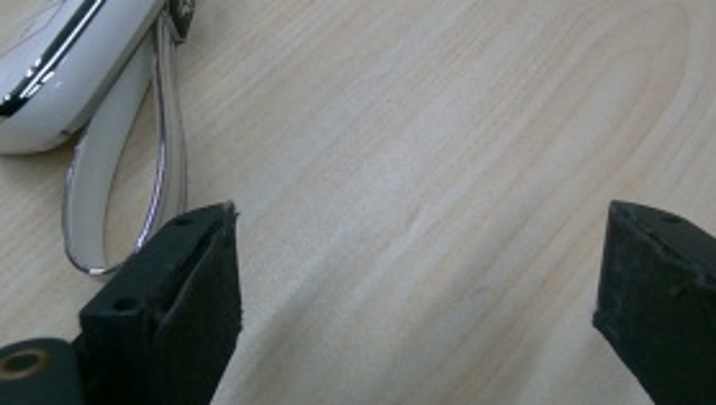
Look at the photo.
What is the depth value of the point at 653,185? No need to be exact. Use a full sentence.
The estimated depth of the point at 653,185 from the camera is 13 centimetres.
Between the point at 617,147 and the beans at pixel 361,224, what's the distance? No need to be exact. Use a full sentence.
I can't tell, because I don't see any beans.
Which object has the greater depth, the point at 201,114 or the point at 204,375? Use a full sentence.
When the point at 201,114 and the point at 204,375 are compared by camera distance, the farther is the point at 201,114.
